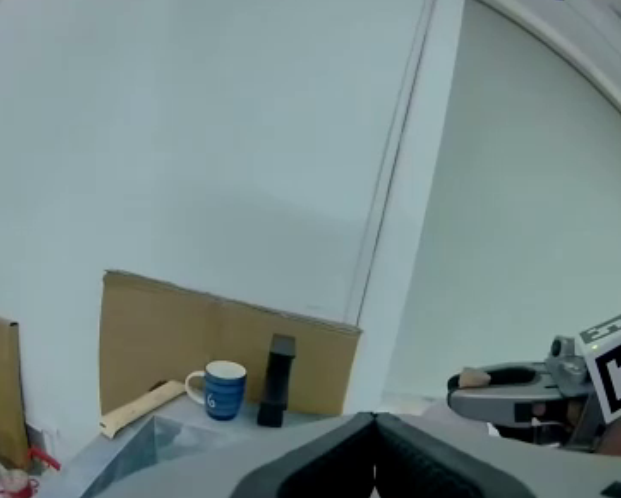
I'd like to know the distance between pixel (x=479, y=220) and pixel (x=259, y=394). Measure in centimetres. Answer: 86.7cm
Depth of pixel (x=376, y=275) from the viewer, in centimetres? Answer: 56.1cm
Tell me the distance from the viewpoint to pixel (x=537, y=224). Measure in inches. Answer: 31.1in
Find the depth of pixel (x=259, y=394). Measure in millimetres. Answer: 519mm
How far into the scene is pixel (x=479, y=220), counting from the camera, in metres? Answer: 0.788m
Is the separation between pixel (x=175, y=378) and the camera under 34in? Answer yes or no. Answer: yes
